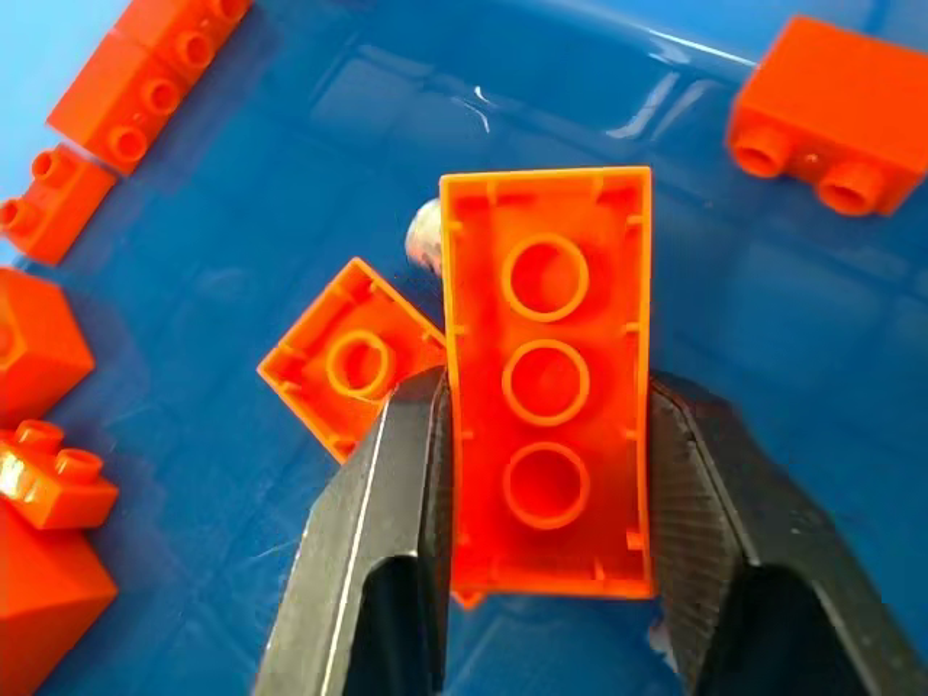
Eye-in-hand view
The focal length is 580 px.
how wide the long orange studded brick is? 30 mm wide.
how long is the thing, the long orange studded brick It comes to about 65 mm.
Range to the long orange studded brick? 91 mm or so.
